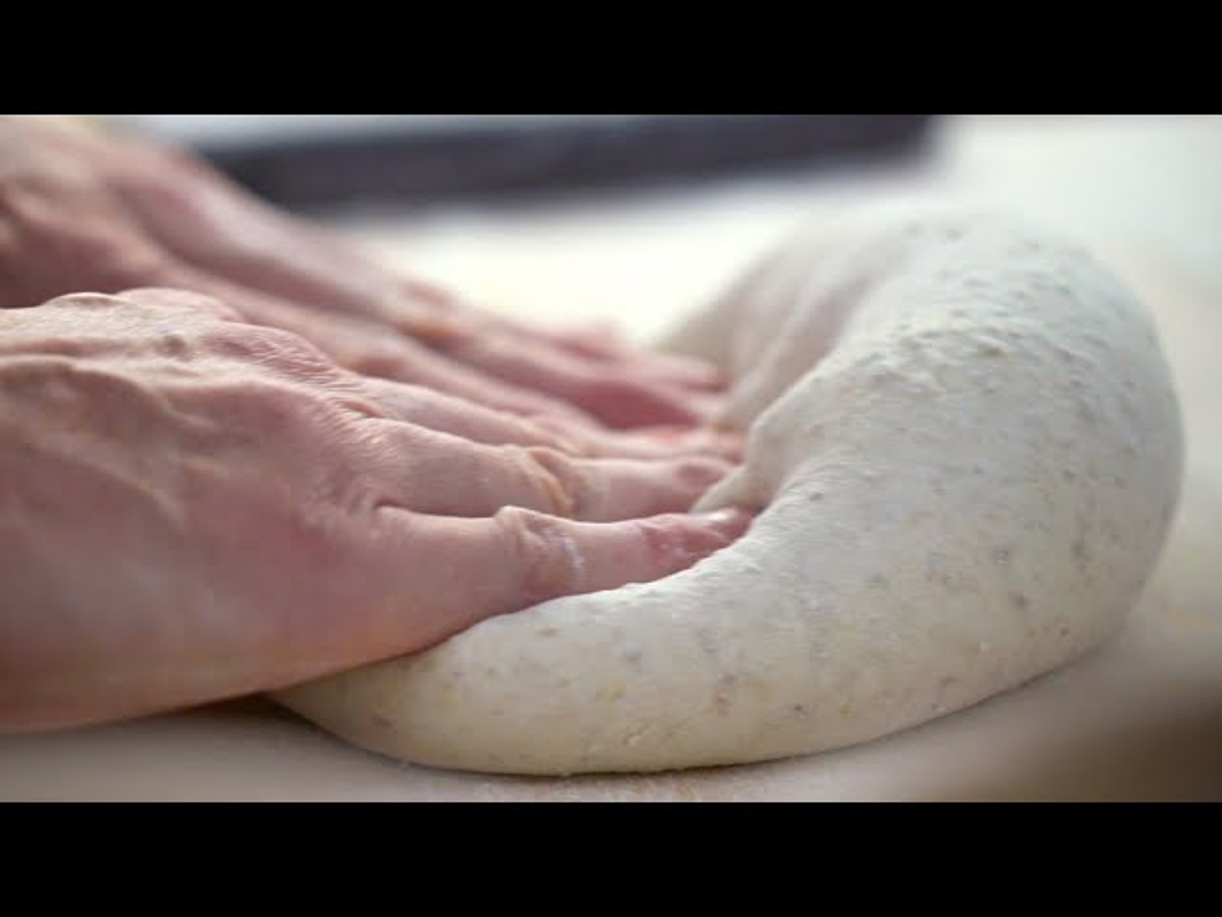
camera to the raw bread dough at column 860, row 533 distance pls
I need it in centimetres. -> 52.8 cm
